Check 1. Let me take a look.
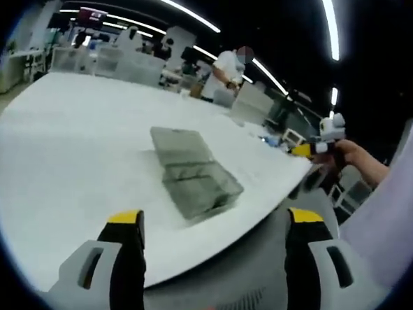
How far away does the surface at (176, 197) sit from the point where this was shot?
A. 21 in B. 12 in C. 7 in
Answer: B
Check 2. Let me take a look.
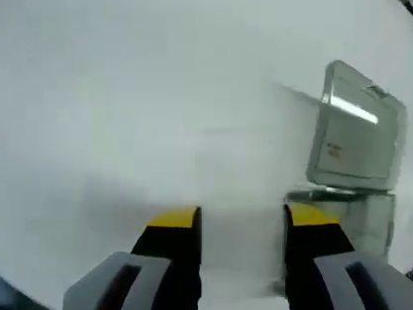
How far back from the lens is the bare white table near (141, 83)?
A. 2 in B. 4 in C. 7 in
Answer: C
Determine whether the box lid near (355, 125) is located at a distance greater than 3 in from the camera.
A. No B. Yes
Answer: B
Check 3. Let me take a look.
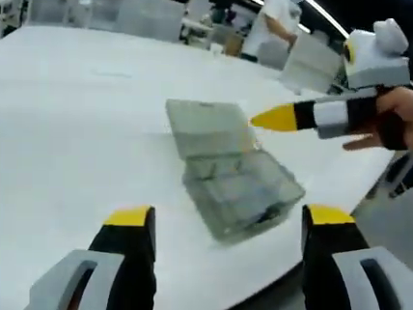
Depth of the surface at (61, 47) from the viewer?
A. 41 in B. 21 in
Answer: B
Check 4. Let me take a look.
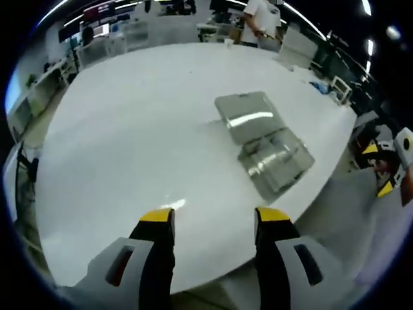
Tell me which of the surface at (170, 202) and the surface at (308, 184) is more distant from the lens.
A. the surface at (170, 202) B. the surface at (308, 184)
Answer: B
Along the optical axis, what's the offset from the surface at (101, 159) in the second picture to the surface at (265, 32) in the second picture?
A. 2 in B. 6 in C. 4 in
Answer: A
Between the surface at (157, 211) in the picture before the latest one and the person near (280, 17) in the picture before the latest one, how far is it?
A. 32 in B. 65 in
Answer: B
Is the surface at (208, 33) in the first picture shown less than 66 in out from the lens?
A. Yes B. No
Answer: B
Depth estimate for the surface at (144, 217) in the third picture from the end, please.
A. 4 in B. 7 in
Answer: B
